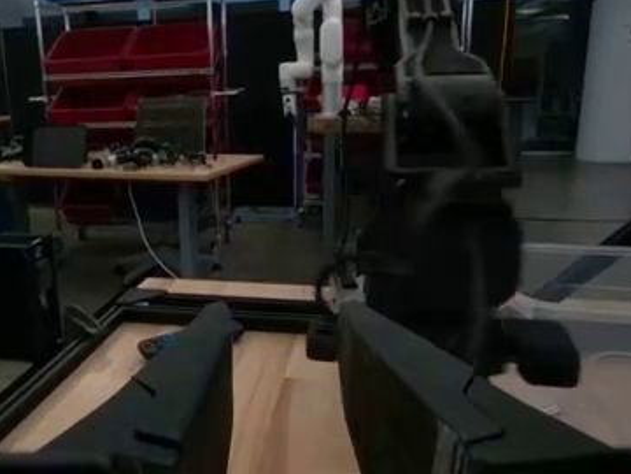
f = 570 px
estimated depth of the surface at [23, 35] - 13.7 feet
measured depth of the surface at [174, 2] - 11.6 feet
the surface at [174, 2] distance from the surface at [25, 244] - 6.6 feet
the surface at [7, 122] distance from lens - 11.2 feet
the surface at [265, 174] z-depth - 12.8 feet
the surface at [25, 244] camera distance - 7.5 feet
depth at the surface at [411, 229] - 1.1 feet
